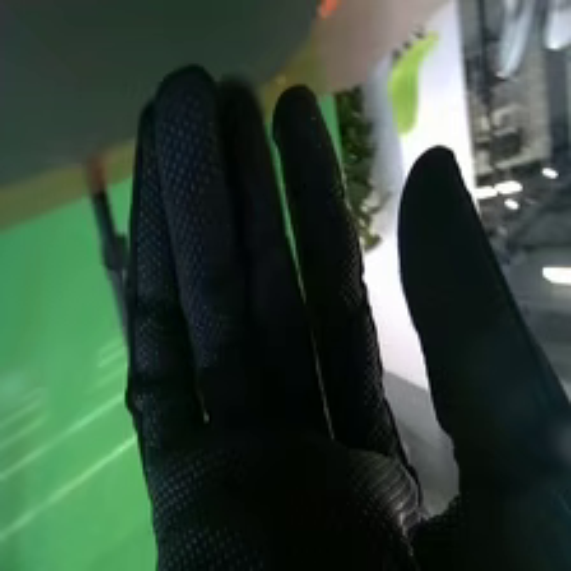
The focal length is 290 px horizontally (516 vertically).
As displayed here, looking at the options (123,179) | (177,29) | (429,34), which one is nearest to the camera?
(177,29)

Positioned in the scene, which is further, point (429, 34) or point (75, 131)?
point (429, 34)

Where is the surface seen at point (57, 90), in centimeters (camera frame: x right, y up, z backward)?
(-14.8, 7.0, -18.3)

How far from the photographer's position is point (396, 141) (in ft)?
9.030

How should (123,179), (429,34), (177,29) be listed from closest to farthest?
(177,29)
(123,179)
(429,34)

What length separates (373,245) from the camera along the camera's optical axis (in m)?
2.884

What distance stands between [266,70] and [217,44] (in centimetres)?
9.3

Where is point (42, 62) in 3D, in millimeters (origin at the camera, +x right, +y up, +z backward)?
(-137, 69, -159)

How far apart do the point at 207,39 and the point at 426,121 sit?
10.215 feet

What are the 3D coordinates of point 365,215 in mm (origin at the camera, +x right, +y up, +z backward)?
(753, 373, -2799)

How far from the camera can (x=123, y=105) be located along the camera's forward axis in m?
0.236

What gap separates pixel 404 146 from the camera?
2768 millimetres

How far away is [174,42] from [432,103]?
10.489ft

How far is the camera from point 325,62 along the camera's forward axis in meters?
0.379

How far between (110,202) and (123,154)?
12.0 centimetres

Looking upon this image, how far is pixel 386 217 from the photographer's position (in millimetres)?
2881

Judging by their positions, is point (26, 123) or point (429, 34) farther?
point (429, 34)

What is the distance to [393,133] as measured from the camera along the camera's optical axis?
276.1cm

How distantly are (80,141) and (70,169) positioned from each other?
0.056 m

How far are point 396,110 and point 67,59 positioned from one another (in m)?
2.919

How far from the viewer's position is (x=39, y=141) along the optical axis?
0.722 ft

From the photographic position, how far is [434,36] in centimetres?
279.6
